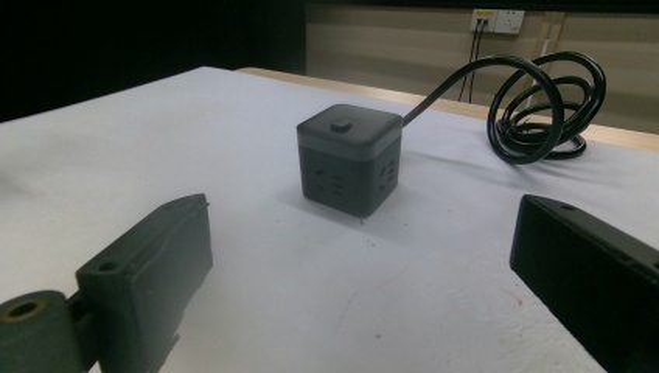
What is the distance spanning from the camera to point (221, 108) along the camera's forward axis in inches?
17.10

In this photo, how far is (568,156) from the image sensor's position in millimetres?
292

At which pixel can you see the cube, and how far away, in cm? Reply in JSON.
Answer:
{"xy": [348, 157], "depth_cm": 21.5}

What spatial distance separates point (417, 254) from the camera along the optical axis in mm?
206

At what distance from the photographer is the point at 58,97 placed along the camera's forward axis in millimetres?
610

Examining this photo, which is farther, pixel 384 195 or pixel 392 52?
pixel 392 52

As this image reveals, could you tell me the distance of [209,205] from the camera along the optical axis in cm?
25.9

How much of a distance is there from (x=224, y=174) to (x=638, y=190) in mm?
325

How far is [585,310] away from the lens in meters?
0.07

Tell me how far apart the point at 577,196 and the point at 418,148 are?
13.0 centimetres

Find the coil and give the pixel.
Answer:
(546, 108)

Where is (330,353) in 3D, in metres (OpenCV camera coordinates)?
(0.001, 0.078, 0.156)

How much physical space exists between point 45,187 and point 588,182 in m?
0.45

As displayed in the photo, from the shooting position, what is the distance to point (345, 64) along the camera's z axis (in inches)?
64.24

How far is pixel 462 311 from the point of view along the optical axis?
0.563 ft

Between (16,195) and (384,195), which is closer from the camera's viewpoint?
(384,195)

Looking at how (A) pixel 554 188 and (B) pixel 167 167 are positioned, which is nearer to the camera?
(A) pixel 554 188

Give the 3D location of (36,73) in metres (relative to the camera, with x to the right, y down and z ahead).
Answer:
(-0.506, -0.194, 0.581)

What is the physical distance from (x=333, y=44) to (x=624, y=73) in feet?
3.69
